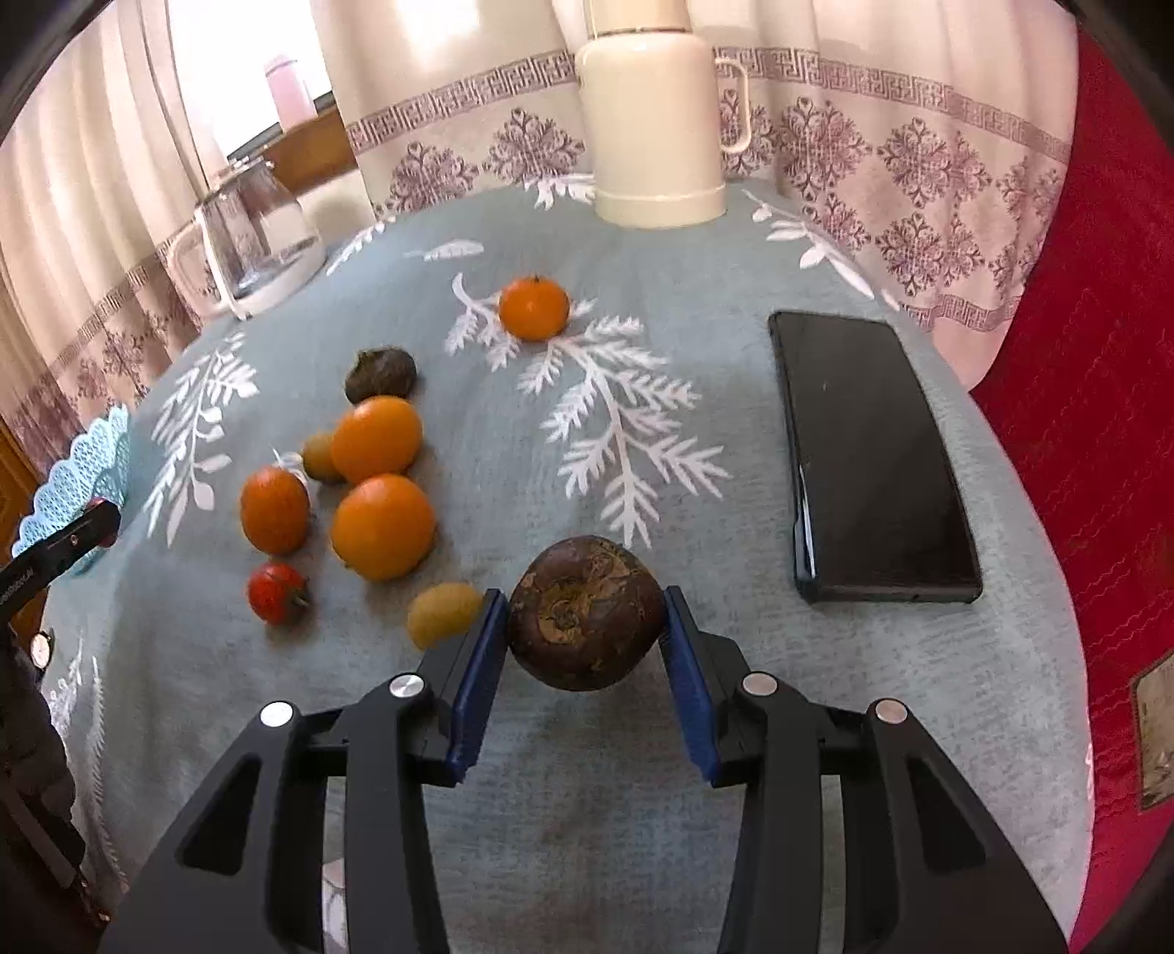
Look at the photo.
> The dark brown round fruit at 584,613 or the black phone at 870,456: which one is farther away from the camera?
Between the dark brown round fruit at 584,613 and the black phone at 870,456, the greater distance from the camera belongs to the black phone.
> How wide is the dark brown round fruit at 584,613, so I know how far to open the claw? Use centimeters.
To grasp the dark brown round fruit at 584,613, the gripper must open about 3.7 cm.
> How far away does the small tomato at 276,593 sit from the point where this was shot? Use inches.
The range from the camera to the small tomato at 276,593 is 5.8 in.
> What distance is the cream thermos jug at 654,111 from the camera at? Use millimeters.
Relative to the camera, the cream thermos jug at 654,111 sits at a depth of 263 mm.
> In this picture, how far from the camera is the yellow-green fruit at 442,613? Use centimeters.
The z-distance from the camera to the yellow-green fruit at 442,613 is 13.1 cm.
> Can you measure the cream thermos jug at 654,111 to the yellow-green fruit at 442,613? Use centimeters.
A straight line from the cream thermos jug at 654,111 to the yellow-green fruit at 442,613 would be 37.3 cm long.
